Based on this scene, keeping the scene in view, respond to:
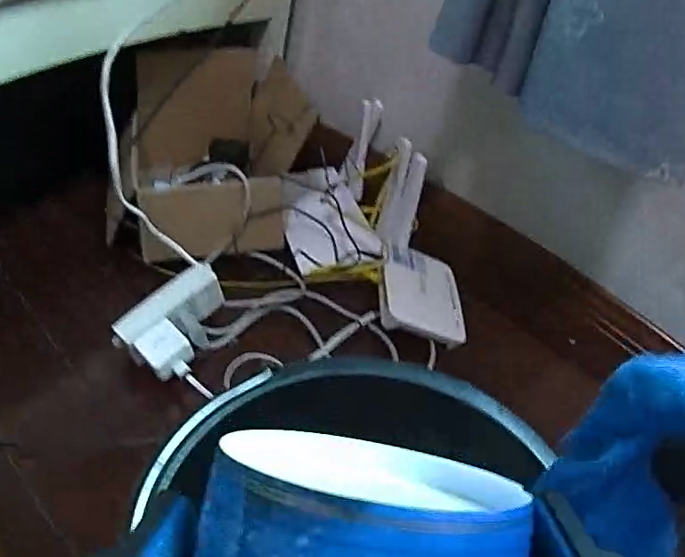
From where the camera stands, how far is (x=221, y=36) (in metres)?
0.824

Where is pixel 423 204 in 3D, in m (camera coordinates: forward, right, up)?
(0.847, 0.126, 0.118)

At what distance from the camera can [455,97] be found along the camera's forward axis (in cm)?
74.7

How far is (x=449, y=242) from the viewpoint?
833mm

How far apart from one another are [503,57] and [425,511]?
555 mm

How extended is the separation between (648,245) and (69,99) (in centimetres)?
89.9

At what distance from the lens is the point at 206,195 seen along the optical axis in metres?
0.674

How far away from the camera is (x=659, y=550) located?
0.432ft

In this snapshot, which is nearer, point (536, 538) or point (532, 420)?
point (536, 538)

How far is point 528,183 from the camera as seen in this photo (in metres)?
0.726

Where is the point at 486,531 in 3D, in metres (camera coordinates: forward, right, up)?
(0.082, 0.024, -0.042)

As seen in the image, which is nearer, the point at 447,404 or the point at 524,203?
the point at 447,404

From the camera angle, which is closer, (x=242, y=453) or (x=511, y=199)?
(x=242, y=453)

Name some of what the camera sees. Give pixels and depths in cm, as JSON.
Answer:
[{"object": "cardboard box", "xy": [202, 167], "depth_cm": 82.3}, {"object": "router", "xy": [421, 302], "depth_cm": 66.9}, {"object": "white power strip", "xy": [175, 312], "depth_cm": 57.7}]

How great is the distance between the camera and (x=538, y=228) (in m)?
0.745

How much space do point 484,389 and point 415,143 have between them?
0.399 meters

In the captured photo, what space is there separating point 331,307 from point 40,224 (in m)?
0.476

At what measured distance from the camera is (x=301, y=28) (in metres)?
0.872
